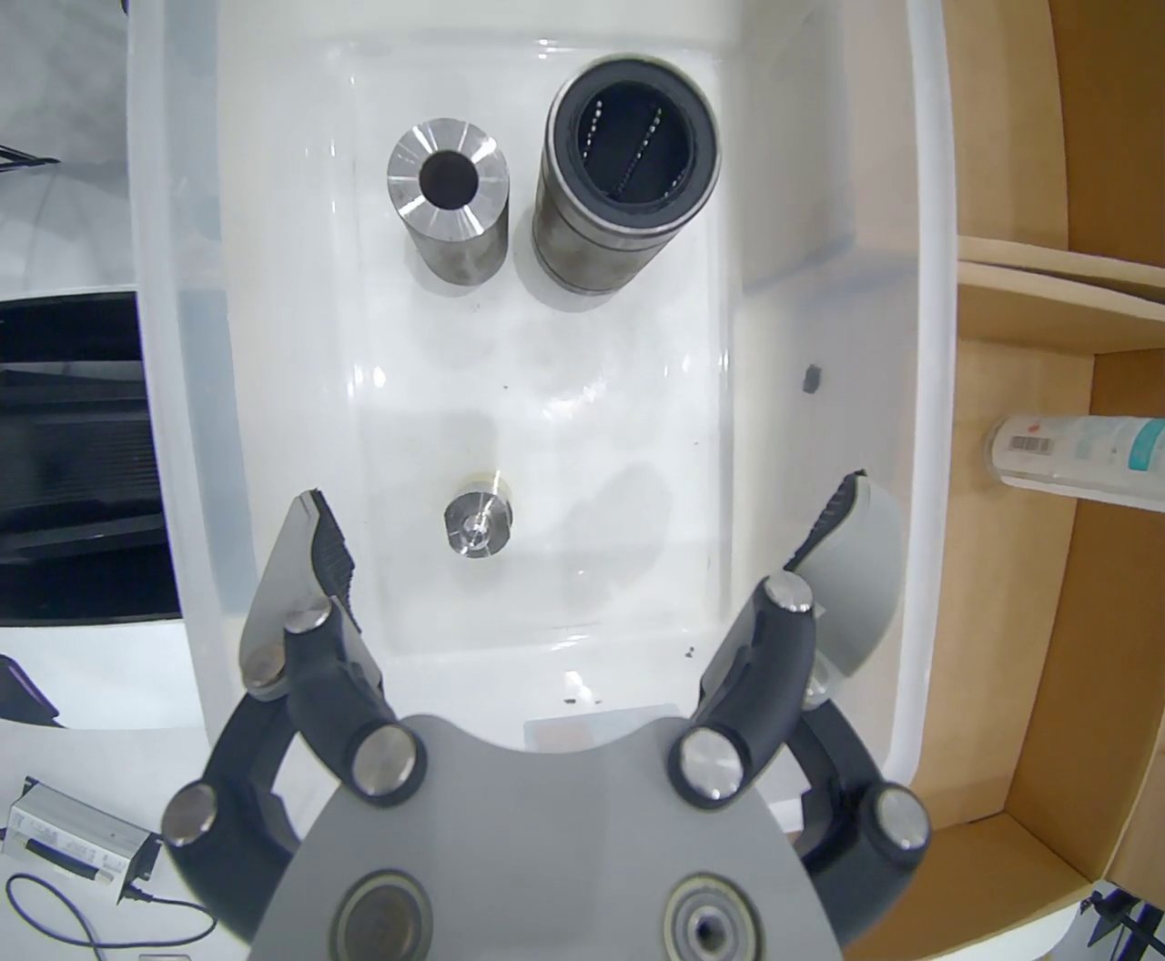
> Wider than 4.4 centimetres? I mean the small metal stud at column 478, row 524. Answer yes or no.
No.
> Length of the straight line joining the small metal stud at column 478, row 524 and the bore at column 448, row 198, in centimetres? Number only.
10.9
